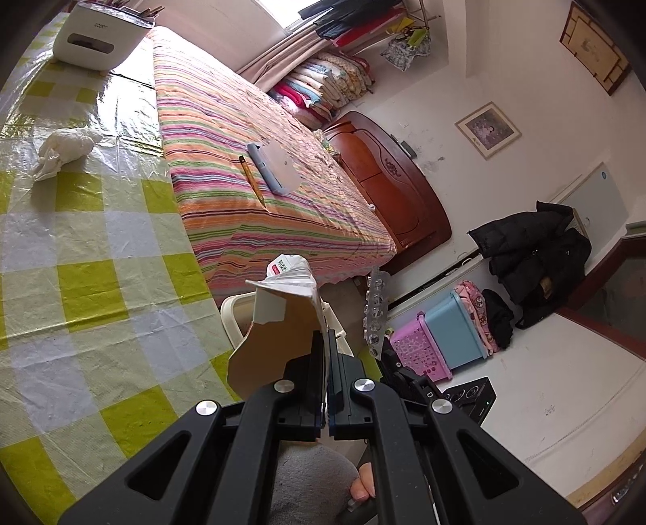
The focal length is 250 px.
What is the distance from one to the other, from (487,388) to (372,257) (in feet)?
4.047

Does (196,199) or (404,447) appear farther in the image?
(196,199)

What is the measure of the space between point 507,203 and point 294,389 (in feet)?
8.097

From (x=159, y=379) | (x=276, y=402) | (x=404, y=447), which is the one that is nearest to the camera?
(x=404, y=447)

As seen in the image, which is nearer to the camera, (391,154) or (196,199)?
(196,199)

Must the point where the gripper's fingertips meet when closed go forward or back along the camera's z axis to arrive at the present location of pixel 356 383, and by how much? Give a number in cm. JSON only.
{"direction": "back", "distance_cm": 4.9}

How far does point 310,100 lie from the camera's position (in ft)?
6.757

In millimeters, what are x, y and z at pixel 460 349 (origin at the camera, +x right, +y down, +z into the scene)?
(725, 395, 1122)

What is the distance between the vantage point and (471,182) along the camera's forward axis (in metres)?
1.888

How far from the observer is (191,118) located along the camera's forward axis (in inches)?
14.97

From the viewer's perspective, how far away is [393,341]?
50.74 inches

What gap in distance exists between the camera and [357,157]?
86.78 inches

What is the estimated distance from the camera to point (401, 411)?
0.066m

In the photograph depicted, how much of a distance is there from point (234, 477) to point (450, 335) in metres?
1.325

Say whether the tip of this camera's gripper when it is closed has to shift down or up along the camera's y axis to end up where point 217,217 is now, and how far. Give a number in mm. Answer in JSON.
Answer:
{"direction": "up", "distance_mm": 120}

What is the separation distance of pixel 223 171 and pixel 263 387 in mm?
404

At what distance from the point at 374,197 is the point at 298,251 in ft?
5.492

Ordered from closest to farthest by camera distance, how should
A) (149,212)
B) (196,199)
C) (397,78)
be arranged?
(149,212) → (196,199) → (397,78)

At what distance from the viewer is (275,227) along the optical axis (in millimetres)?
485

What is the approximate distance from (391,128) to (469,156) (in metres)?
0.840

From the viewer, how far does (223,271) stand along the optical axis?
466mm

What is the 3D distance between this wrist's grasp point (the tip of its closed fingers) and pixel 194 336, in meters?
0.130

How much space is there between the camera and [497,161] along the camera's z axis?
1.747m

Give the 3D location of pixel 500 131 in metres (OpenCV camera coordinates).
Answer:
(1.771, -1.422, 1.681)

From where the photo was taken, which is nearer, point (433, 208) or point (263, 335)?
point (263, 335)

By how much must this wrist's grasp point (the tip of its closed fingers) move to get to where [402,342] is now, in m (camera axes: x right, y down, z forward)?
(0.430, 0.332, 1.132)

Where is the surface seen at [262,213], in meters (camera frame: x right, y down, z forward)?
(-0.109, -0.110, 0.430)
